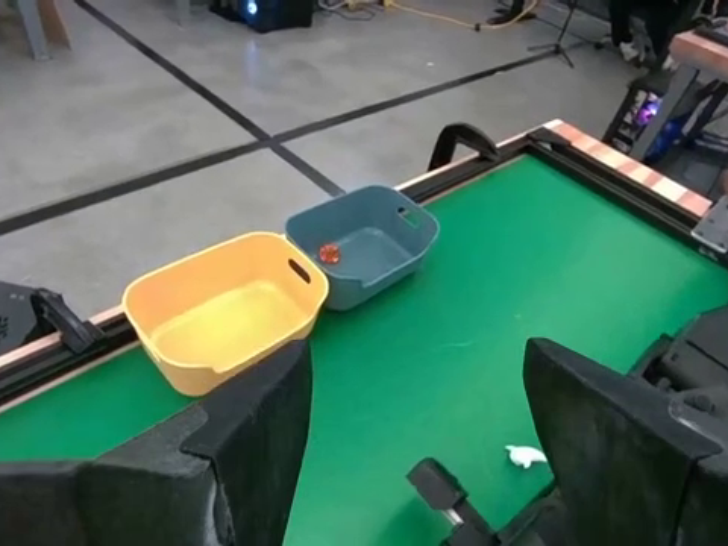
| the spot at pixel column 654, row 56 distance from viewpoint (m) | 3.4 |
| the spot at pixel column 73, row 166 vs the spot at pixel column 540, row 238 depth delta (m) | 1.2 |
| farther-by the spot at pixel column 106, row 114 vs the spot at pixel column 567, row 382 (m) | 2.1 |
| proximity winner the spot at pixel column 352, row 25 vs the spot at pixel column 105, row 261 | spot at pixel column 105, row 261 |
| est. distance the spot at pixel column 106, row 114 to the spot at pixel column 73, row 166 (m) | 0.4 |
